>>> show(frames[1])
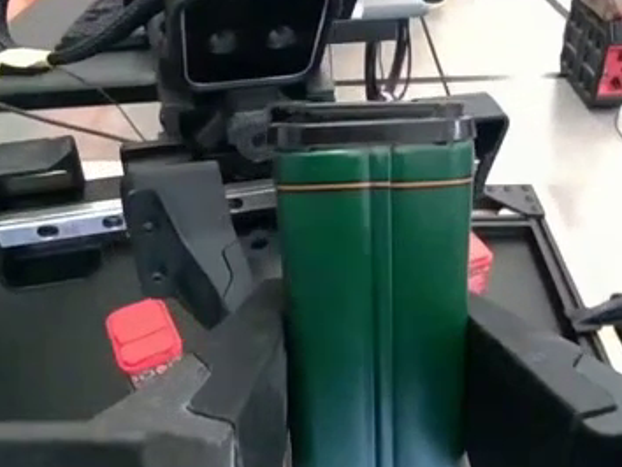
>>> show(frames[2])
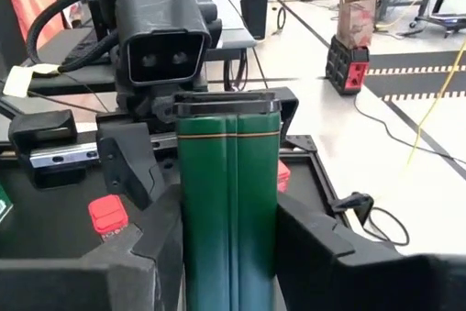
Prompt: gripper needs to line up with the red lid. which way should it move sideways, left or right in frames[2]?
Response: Left.

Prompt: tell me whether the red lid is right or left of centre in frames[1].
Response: Left.

